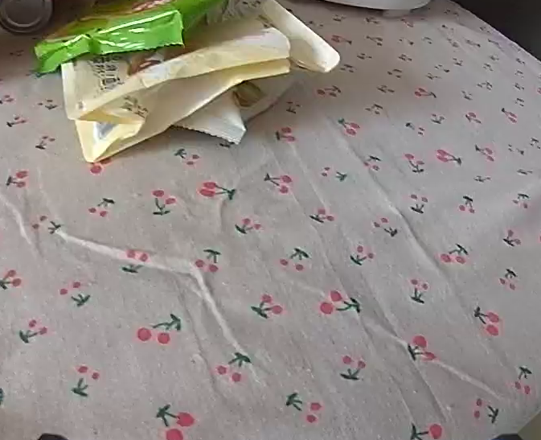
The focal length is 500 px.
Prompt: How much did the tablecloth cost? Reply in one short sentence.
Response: I can't tell its price from the photo.

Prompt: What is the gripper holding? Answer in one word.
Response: Nothing

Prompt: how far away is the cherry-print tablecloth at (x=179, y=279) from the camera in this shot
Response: Close to 20.9 cm.

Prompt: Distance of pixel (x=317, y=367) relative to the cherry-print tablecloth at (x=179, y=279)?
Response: I'd say 6.9 cm.

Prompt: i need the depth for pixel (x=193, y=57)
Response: The camera is 25.2 cm from pixel (x=193, y=57).

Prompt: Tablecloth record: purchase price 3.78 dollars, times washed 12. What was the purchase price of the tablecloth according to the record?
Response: 3.78 dollars

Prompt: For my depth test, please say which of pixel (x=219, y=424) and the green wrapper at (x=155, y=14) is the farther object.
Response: It would be the green wrapper at (x=155, y=14).

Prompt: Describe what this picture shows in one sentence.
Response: A wrinkled, pale tablecloth printed with red cherries and green leaves covers a table, with some green and cream-colored packets lying near the back.

